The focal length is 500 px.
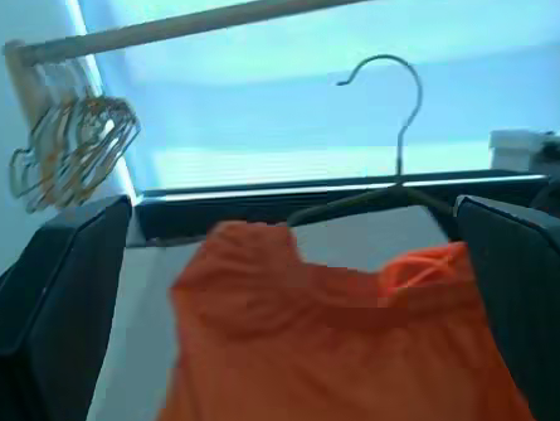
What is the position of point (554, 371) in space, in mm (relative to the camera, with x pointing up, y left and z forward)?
(-25, -42, 81)

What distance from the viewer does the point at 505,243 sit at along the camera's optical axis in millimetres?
94

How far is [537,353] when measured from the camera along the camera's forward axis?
84 millimetres

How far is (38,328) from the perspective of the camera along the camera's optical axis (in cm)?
6.4

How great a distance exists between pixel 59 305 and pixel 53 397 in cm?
1.2

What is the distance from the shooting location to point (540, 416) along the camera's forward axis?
0.086m

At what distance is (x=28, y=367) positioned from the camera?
0.062 metres

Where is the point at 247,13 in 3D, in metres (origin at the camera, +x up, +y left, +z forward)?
(0.302, 0.050, 0.750)

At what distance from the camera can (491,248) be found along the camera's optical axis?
9.9 centimetres

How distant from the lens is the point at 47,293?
0.220 feet

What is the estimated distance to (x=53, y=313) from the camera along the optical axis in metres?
0.068

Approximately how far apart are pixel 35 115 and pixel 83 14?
0.540m

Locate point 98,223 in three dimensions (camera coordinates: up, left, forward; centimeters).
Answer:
(-0.2, 3.2, 8.6)

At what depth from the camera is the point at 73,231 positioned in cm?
7.8
